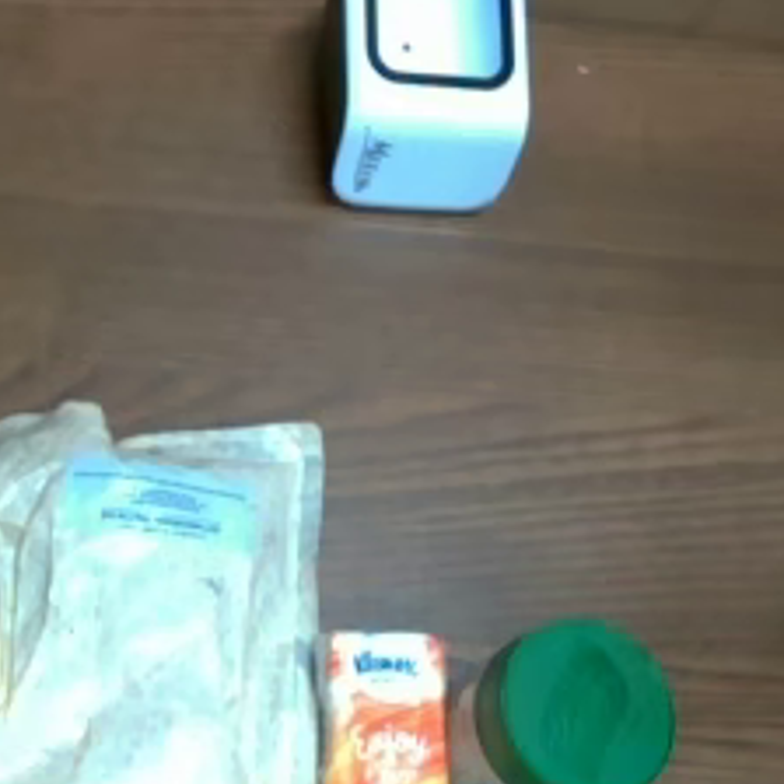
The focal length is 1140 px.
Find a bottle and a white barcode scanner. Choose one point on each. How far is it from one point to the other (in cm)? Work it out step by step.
Bottle: at (561, 722), depth ≈ 39.2 cm
White barcode scanner: at (428, 1), depth ≈ 52.7 cm
Offset in the image plane ≈ 30.8 cm
Depth offset = 52.7 - 39.2 = 13.5 cm
Total distance = √(offset in the image plane² + depth offset²) = √(30.8² + 13.5²) = 33.6 cm
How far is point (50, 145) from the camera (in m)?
0.547
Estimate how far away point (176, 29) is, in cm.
59.1
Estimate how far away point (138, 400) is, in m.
0.503
